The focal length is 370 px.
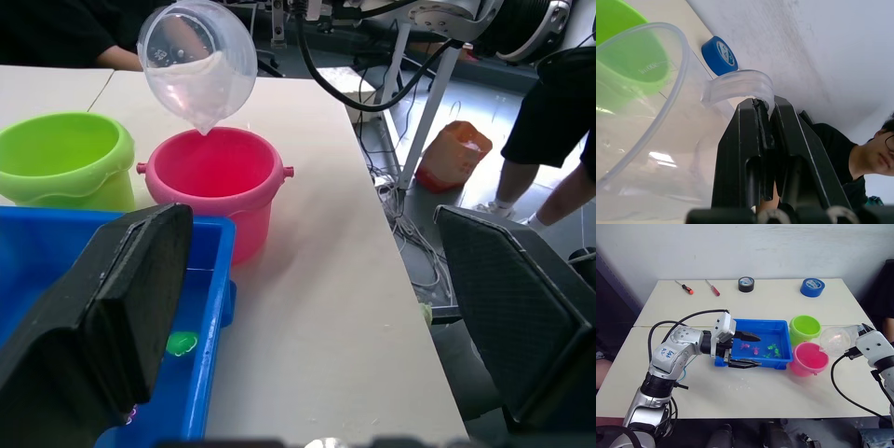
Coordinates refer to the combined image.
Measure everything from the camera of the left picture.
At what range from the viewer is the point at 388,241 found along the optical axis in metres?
0.386

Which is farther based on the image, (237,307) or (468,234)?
(237,307)

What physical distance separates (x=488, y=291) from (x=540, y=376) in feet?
0.060

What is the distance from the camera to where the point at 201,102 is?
32.2cm

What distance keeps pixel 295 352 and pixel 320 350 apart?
1.9 cm

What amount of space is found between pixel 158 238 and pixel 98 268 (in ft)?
0.045

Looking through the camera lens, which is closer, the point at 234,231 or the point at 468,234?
the point at 468,234

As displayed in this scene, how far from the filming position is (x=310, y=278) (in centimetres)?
34.1

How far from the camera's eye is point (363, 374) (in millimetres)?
272

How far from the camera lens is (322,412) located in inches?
9.79

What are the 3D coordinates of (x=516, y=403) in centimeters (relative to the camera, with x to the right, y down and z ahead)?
(4.2, 3.4, 6.9)

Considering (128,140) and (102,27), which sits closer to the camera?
(128,140)

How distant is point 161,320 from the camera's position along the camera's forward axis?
0.075 meters

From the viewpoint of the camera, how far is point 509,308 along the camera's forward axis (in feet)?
0.227

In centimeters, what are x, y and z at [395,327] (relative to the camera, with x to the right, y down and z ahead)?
(8.1, 8.7, 30.7)

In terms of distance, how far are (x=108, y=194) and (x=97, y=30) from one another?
0.800 m

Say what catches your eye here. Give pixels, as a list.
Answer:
- round pink bucket (211,175)

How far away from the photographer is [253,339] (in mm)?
287
